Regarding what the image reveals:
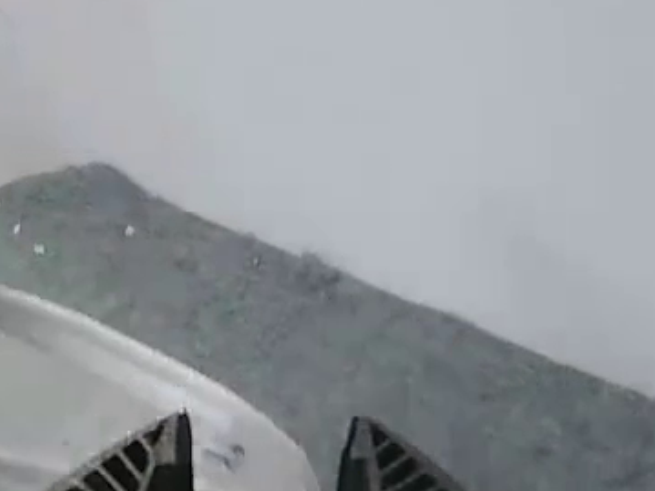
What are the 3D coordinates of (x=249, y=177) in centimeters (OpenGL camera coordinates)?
(-5.7, 4.9, -59.5)

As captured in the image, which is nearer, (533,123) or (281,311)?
(533,123)

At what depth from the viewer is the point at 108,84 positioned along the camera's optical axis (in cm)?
64.8

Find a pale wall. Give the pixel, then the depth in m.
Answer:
(482,68), 0.438 m

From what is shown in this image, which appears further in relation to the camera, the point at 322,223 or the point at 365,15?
the point at 322,223

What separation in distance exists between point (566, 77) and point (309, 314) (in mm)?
210

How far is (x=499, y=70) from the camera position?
43.4 centimetres

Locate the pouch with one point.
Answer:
[119,382]

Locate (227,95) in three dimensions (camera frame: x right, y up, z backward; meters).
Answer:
(-0.070, 0.104, -0.569)

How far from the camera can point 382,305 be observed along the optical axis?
1.757ft

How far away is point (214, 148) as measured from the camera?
603 mm

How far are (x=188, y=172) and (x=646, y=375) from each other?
35.4cm

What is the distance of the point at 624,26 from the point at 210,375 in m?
0.28

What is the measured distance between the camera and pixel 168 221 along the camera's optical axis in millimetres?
629

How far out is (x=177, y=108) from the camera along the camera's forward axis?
1.996 feet

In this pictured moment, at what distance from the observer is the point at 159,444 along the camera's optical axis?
11.8cm

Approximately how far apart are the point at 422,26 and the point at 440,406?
20.5cm

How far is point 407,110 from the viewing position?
1.577ft
